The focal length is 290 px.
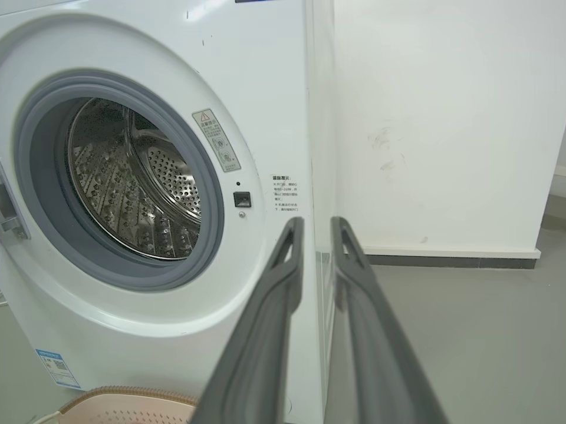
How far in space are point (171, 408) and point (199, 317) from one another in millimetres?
169

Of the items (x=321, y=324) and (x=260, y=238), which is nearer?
(x=260, y=238)

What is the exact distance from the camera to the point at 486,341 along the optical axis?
698mm

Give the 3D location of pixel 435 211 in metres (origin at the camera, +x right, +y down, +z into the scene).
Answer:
(0.530, -0.003, 0.963)

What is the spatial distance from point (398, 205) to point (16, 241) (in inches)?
38.93

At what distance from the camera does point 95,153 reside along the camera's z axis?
754 mm

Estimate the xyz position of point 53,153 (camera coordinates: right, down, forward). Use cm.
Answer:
(-39.0, -9.9, 52.2)

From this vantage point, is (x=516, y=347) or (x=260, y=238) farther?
(x=516, y=347)

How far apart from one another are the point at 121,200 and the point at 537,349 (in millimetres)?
1147

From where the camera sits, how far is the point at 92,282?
21.54 inches

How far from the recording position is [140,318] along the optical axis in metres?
0.55

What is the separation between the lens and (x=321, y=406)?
0.53 metres

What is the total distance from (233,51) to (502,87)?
859mm

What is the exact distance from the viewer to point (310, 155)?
0.35m

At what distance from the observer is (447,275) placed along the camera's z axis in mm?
970

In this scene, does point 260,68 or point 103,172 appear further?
point 103,172

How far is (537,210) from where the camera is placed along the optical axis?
0.87 m

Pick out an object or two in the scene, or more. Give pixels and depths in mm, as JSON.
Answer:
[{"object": "white wall", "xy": [456, 118], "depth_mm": 844}]
